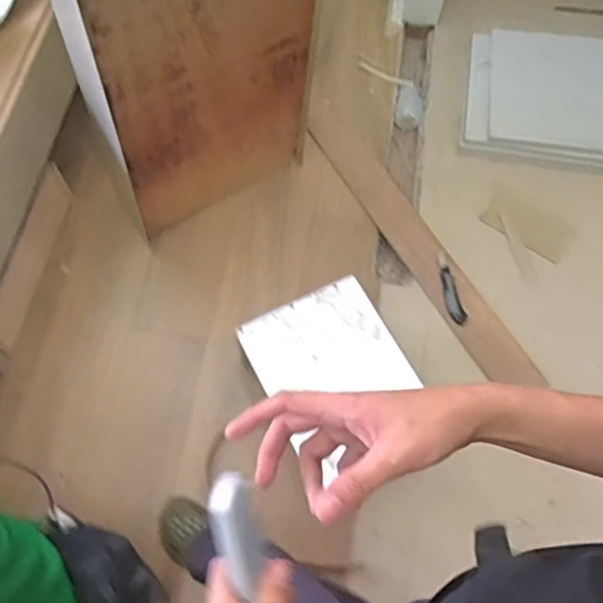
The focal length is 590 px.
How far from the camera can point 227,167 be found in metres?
1.448

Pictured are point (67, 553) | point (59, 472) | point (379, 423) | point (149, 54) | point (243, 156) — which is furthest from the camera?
point (243, 156)

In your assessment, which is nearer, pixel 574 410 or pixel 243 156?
pixel 574 410

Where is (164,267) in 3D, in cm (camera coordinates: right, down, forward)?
(-35.2, -8.8, 147.8)

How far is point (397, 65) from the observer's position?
5.865 feet

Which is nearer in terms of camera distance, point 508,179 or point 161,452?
point 161,452

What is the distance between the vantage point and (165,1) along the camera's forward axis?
0.983 metres

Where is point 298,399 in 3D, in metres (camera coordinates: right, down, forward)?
(-0.003, 0.065, 0.394)

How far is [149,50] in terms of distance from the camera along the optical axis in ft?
3.419

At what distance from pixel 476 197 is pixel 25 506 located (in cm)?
134.8

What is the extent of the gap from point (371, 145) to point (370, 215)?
0.774 ft

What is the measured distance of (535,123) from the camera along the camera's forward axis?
5.074 feet

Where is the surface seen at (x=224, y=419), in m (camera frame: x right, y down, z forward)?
(-0.182, 0.277, 1.375)

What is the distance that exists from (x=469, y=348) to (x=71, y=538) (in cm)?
94.7

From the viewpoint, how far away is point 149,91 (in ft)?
3.710

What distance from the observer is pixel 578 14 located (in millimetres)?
1882

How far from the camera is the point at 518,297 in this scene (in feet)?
4.830

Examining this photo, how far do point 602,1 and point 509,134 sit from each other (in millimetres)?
658

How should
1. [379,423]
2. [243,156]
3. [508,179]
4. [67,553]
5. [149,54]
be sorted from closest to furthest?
[379,423], [67,553], [149,54], [243,156], [508,179]

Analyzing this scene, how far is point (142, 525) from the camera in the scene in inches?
49.75

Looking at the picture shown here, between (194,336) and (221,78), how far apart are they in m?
0.592

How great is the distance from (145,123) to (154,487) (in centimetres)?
78.9

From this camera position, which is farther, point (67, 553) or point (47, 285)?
point (47, 285)
